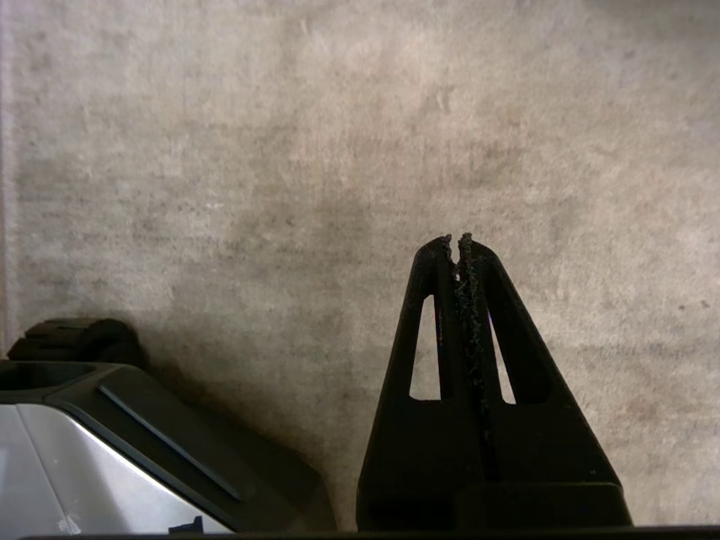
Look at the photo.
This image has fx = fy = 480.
Camera distance of point column 241, row 370? -> 553 mm, roughly.
What is the distance between the camera and point column 265, row 149? -> The camera is 524 mm from point column 265, row 149.
Now find how far point column 3, row 133 is from point column 265, row 149. -> Somewhere around 274 mm.
what depth is point column 624, row 211 at -> Roughly 496 mm.
How far are point column 379, row 313 and point column 429, row 58 from each other? -> Looks like 270 mm.
please estimate depth for point column 3, row 133 -> Estimated at 547 mm.
Need depth of point column 203, row 68 from the camera. -> 519 mm.
